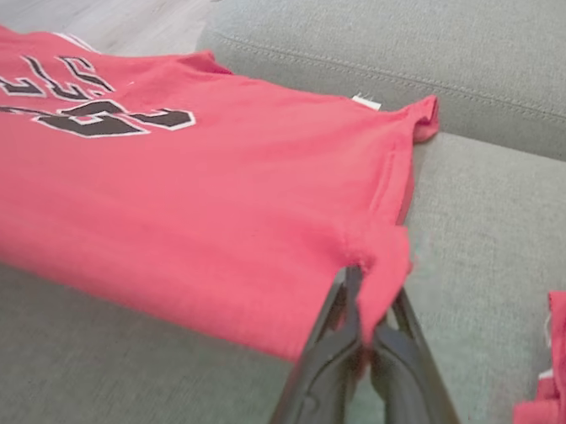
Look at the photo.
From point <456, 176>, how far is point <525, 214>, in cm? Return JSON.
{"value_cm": 5.2}
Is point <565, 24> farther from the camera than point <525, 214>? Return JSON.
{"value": true}
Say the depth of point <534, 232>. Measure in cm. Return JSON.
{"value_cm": 22.9}
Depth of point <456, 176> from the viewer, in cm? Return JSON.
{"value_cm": 26.9}
